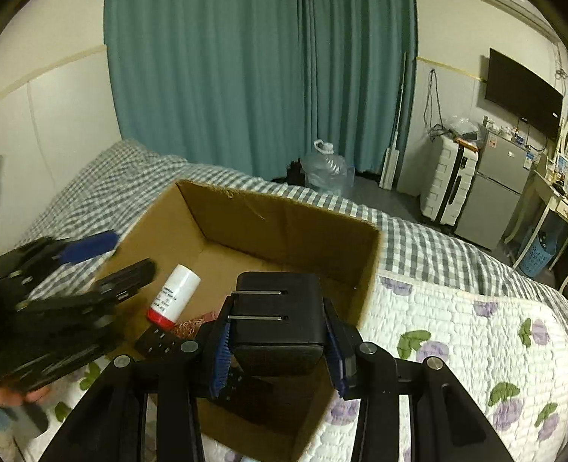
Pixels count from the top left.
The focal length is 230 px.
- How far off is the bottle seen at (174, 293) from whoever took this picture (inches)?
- roughly 9.1 inches
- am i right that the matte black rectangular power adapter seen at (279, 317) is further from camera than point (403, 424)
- no
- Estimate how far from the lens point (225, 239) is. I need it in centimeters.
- roughly 28.6 centimeters
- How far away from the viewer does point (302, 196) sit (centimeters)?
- roughly 39.3 centimeters
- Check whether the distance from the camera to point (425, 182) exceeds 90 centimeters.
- yes
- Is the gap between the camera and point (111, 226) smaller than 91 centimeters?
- yes
